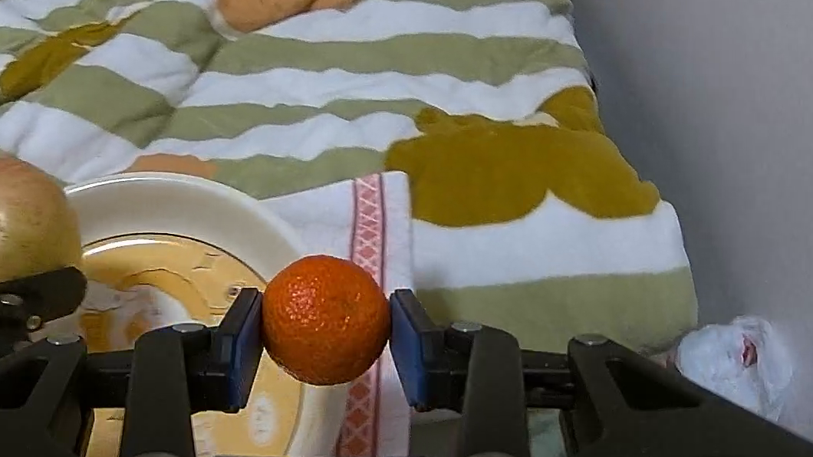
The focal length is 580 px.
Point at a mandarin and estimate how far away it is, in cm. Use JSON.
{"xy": [327, 318], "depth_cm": 12.8}
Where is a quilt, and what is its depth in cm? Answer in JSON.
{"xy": [238, 79], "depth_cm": 69.2}
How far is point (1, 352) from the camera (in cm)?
13.3
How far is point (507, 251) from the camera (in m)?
0.391
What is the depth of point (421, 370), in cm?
10.3
